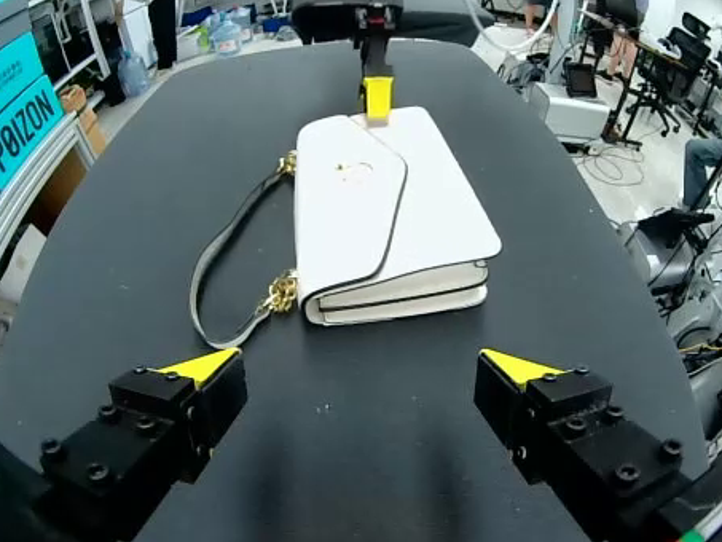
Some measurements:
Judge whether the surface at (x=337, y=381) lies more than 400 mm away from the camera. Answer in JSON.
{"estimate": false}
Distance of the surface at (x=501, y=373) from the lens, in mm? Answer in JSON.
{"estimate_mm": 96}
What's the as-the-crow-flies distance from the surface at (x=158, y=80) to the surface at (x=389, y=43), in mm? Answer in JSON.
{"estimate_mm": 3237}
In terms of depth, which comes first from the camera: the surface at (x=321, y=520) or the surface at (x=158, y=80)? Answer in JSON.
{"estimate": "surface at (x=321, y=520)"}
